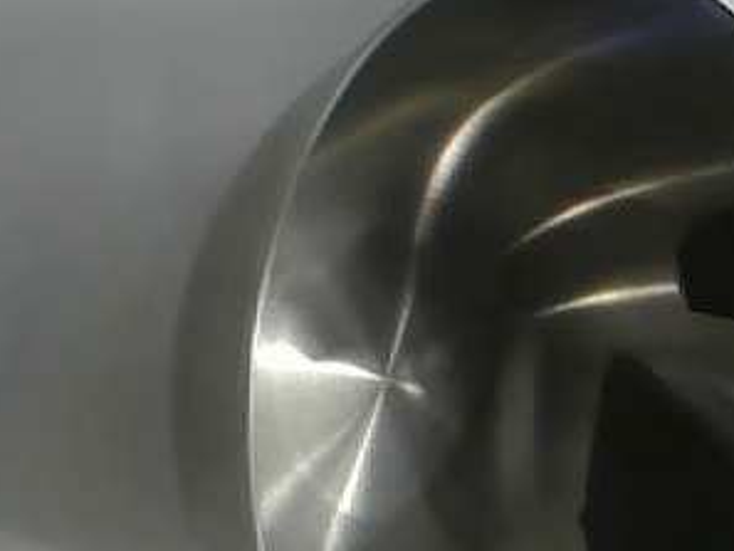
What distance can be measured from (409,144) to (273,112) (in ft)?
0.195

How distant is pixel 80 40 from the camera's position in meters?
0.371

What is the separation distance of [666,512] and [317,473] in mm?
277

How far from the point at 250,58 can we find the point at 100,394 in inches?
4.56

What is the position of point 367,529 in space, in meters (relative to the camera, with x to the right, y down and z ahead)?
(-0.001, 0.073, 0.379)

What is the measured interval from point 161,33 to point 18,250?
0.082 m

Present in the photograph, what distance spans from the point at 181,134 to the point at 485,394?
12.0 cm

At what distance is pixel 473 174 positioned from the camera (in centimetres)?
37.4

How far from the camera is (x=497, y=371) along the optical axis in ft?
1.287

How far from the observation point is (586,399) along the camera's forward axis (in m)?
0.379

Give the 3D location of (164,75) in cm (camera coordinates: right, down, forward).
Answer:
(-6.2, -6.1, 38.5)

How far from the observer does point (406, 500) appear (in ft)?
1.265

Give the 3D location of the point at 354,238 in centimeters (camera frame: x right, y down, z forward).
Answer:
(-0.4, -1.1, 38.1)

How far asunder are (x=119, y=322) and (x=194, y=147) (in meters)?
0.059

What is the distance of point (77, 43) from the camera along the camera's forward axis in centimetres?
37.0

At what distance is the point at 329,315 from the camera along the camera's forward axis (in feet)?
1.268

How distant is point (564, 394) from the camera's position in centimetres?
38.3

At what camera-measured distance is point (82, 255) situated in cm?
36.9
